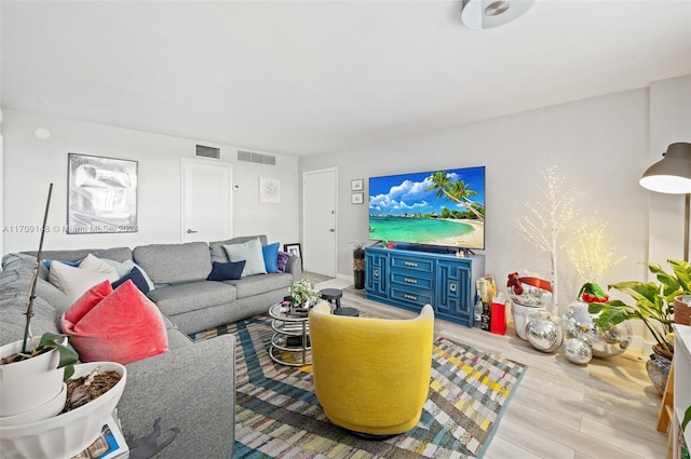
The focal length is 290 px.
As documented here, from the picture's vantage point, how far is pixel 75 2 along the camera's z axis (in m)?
1.59

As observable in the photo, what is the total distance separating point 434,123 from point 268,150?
9.75 feet

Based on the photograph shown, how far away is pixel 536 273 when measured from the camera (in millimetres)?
3178

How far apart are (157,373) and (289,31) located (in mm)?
1969

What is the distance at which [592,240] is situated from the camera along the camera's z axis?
2867 mm

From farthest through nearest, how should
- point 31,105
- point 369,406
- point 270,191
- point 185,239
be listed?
1. point 270,191
2. point 185,239
3. point 31,105
4. point 369,406

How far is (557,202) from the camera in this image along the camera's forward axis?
305cm

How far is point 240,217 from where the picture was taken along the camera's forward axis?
5117 millimetres

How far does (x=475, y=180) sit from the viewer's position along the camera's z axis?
11.2ft

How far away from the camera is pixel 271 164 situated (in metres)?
5.48

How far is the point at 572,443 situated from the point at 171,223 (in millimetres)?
4889

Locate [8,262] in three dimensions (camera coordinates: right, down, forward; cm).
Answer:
(-277, 27, 239)

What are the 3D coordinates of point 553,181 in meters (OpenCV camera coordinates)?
(2.20, -0.50, 3.08)

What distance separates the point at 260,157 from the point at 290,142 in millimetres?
988

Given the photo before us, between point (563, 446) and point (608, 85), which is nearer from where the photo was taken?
point (563, 446)

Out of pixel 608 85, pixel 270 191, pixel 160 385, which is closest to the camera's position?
pixel 160 385

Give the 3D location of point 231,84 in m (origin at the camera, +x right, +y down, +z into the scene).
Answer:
(-1.00, -1.28, 2.56)

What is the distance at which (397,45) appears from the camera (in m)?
1.97

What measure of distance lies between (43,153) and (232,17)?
10.8 feet

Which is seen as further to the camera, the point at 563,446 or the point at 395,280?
the point at 395,280

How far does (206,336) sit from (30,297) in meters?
2.46

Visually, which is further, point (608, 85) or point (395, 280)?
point (395, 280)

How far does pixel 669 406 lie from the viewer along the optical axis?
165 cm
